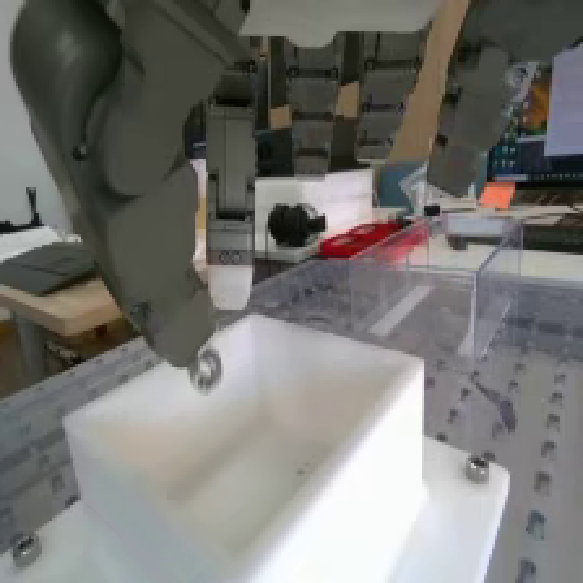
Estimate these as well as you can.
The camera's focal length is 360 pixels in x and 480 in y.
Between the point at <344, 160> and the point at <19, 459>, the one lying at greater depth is the point at <344, 160>.
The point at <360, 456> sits eleven centimetres from the camera.
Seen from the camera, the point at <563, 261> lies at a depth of sixty-nine centimetres.
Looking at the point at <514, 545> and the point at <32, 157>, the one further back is the point at <32, 157>.
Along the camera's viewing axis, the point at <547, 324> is thirty-one centimetres out.
